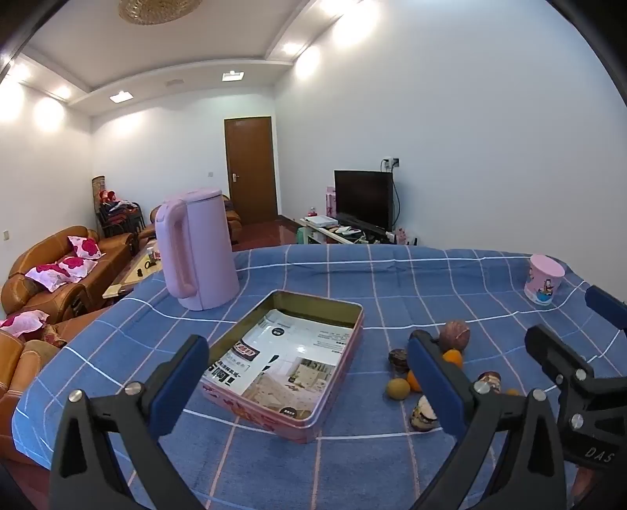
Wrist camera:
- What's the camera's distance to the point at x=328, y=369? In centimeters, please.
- Somewhere near 28.4 cm.
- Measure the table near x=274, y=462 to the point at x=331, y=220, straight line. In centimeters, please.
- About 224.6 cm apart.
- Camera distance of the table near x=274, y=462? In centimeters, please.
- Maybe 16.9 cm.
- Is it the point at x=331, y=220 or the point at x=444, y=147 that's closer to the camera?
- It's the point at x=444, y=147.
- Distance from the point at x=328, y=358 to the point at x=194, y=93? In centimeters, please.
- 474.8 cm or so.
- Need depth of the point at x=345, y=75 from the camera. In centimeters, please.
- It's roughly 178.2 cm from the lens.
